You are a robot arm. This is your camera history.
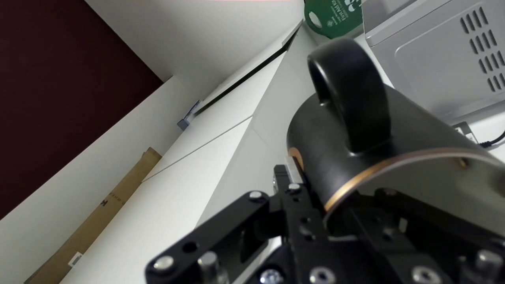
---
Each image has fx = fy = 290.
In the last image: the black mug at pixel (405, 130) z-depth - 12.0 cm
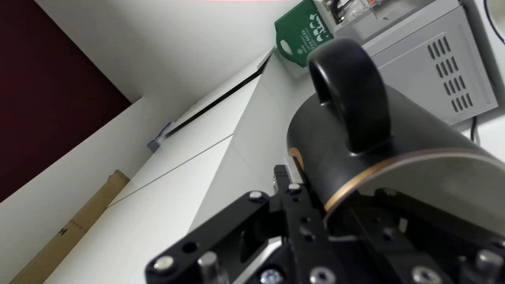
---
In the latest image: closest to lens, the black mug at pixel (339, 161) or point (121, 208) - The black mug at pixel (339, 161)
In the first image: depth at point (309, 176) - 14.0 cm
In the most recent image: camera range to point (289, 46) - 144.6 cm
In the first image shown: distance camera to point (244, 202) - 11.7 cm
